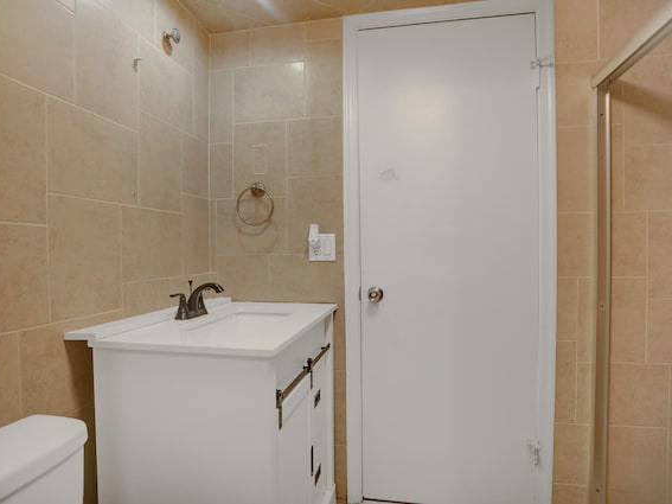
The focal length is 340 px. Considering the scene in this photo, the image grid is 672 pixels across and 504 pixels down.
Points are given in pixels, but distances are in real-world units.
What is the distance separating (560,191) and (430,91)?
74 centimetres

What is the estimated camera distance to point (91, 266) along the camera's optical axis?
114cm

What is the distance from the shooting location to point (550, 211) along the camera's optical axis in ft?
4.85

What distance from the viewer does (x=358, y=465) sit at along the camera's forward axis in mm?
1659

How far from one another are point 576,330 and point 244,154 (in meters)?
1.77

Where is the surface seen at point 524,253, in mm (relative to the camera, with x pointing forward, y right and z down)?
(1517, 851, 5)

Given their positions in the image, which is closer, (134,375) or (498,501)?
(134,375)

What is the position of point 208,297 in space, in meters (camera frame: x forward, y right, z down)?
(1.76, -0.64, 0.23)

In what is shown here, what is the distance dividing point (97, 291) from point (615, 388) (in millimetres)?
2047

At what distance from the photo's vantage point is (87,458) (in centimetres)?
111

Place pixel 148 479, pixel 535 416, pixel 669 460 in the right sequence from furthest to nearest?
pixel 535 416, pixel 669 460, pixel 148 479

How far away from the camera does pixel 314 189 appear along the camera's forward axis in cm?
171

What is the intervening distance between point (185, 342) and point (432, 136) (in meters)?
1.32

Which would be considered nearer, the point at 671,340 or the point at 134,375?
the point at 134,375

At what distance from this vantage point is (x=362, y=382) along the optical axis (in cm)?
167

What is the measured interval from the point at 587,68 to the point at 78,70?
194cm

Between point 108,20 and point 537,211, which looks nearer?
point 108,20

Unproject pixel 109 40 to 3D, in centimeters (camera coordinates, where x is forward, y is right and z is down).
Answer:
(121, -77, -72)

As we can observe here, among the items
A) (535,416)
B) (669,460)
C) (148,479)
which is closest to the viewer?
(148,479)

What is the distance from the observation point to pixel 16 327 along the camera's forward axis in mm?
929

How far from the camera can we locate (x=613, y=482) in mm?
1412

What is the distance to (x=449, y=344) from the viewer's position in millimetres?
1586

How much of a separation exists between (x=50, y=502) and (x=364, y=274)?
1.26 metres
